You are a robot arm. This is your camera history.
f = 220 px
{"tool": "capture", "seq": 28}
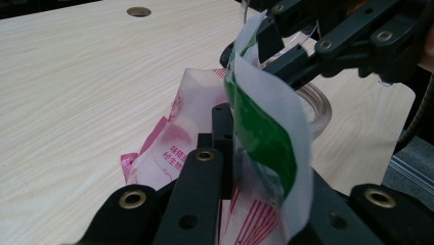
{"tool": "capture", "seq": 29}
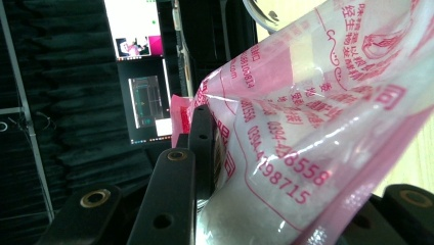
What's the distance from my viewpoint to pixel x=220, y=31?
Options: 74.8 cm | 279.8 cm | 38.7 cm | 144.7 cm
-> 144.7 cm
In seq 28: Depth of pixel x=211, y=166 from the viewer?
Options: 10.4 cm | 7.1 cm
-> 7.1 cm
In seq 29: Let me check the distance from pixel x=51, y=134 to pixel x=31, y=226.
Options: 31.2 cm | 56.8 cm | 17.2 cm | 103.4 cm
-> 103.4 cm
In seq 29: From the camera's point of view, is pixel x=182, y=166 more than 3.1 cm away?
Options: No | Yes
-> Yes
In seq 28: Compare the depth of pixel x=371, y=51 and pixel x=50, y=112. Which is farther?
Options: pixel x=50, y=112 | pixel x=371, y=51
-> pixel x=50, y=112
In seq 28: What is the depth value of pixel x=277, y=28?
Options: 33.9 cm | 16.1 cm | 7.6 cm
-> 16.1 cm
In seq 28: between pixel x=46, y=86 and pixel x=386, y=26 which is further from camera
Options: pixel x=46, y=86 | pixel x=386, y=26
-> pixel x=46, y=86
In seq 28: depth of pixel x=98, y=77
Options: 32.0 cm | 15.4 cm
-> 32.0 cm
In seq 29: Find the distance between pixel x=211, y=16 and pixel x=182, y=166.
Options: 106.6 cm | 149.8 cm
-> 149.8 cm
